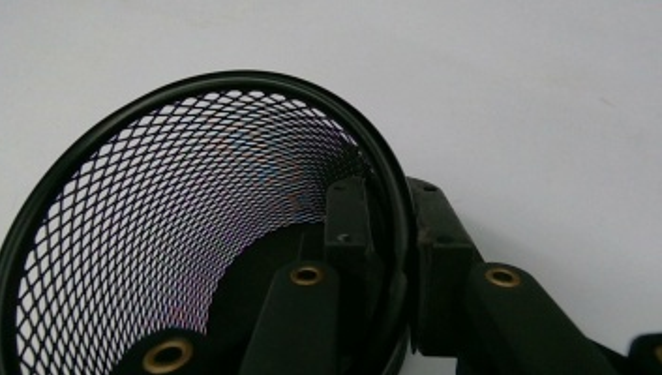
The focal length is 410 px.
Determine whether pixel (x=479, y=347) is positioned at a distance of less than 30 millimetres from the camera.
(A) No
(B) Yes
(A) No
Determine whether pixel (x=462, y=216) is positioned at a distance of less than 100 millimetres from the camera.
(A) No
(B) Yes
(A) No
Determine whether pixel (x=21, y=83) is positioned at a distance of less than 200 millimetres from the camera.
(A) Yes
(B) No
(B) No
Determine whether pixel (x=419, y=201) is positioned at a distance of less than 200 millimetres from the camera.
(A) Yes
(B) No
(A) Yes
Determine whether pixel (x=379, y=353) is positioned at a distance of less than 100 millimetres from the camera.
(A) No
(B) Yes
(B) Yes
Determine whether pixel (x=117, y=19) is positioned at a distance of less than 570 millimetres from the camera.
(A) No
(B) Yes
(B) Yes
